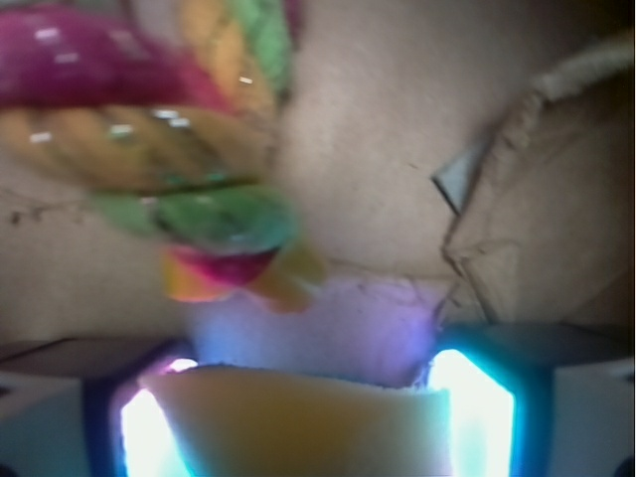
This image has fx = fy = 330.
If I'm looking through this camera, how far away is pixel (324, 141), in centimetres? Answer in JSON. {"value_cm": 7.7}
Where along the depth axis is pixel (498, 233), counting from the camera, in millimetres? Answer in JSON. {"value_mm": 78}
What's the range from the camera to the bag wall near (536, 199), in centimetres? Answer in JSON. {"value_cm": 7.8}
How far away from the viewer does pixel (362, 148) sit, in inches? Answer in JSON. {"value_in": 3.1}
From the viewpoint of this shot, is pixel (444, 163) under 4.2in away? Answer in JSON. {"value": true}
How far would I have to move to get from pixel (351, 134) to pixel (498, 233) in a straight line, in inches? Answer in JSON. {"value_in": 1.7}
